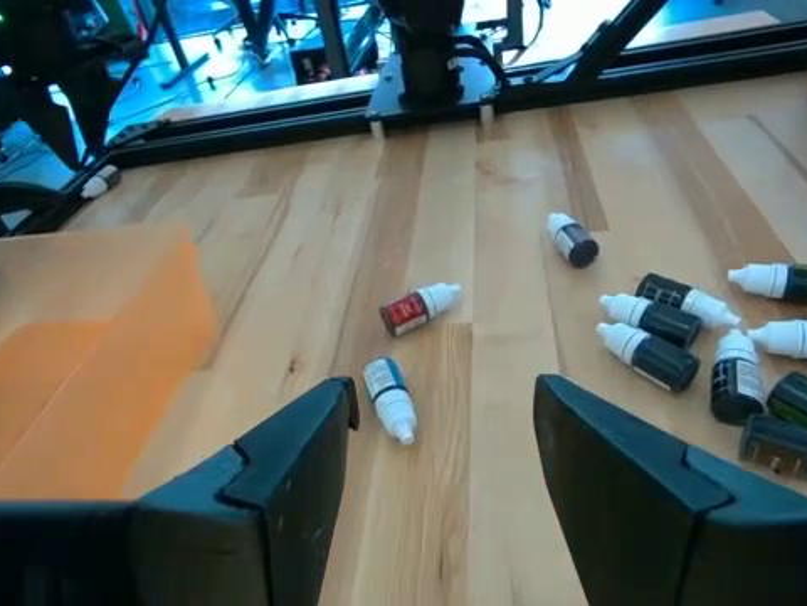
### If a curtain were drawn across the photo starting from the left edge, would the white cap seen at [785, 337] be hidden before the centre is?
No.

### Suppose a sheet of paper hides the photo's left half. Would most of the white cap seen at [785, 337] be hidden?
No.

